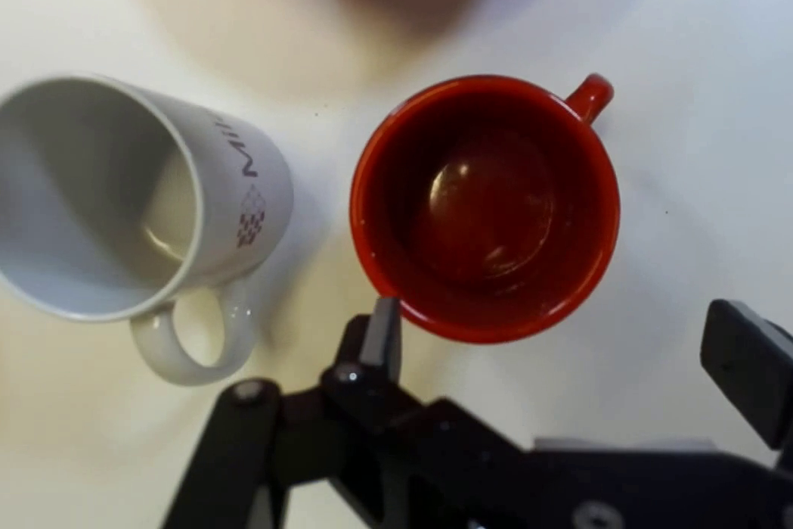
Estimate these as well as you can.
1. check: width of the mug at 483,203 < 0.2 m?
yep
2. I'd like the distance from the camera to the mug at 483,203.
266 mm
